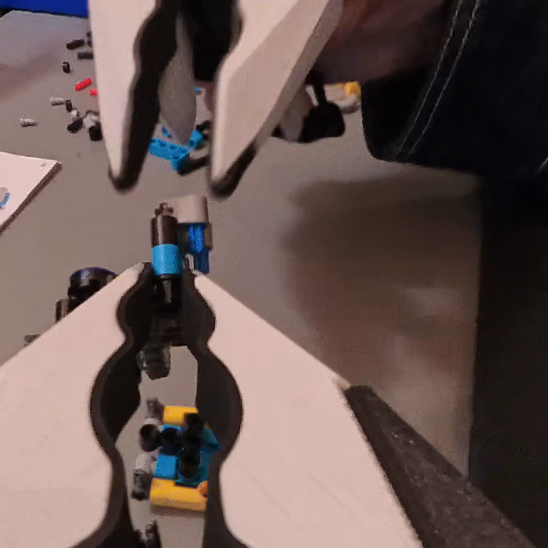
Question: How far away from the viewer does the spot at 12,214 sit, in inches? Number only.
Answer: 12.7

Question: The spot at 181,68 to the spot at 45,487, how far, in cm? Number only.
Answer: 15.9

